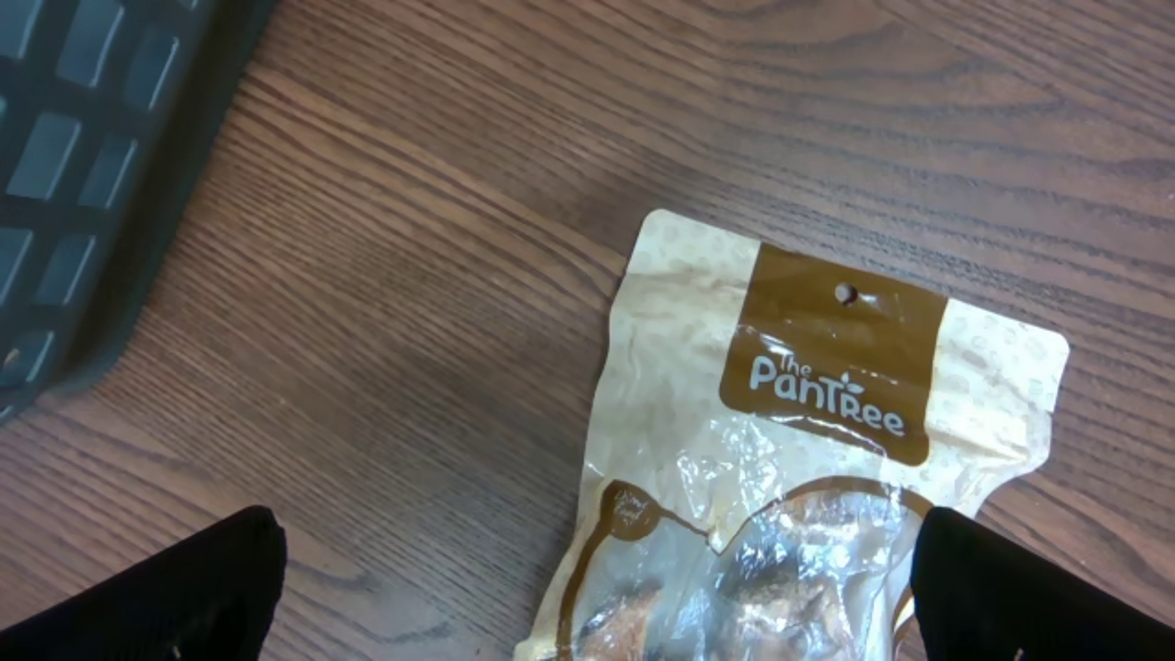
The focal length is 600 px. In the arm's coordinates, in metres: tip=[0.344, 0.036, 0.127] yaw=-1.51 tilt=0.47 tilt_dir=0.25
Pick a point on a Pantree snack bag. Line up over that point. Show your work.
Pantree snack bag: pixel (827, 403)
Going straight down, the gripper lands at: (619, 425)
Offset right in the picture ≈ 0.070 m
Offset up in the picture ≈ 0.012 m
Picture right, in the arm's axes = (cos(yaw), sin(yaw)) = (cos(-1.51), sin(-1.51)) = (0.061, -0.998)
Picture up, in the arm's axes = (-sin(yaw), cos(yaw)) = (0.998, 0.061)
Move = offset right × picture right + offset up × picture up = 0.070 × (0.061, -0.998) + 0.012 × (0.998, 0.061) = (0.016, -0.069) m
New position = tip + move = (0.344, 0.036) + (0.016, -0.069) = (0.360, -0.033) m
Length of the move = √(0.016² + (-0.069)²) = 0.071 m
Already lined up (within 0.02 m)? 0.071 ≥ 0.02, so no
